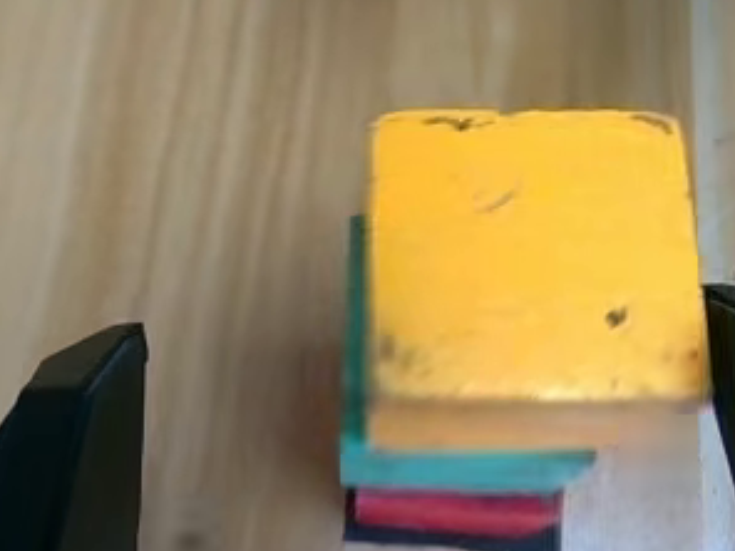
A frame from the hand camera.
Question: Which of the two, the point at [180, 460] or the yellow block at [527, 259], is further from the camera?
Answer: The point at [180, 460].

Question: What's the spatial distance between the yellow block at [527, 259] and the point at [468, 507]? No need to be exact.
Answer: Approximately 88 mm.

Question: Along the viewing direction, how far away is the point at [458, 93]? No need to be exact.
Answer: Approximately 266 mm.

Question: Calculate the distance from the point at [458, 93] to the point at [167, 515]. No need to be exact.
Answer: Approximately 134 mm.

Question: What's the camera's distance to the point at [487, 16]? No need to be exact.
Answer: Approximately 275 mm.

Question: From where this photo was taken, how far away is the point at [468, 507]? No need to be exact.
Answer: Approximately 196 mm.

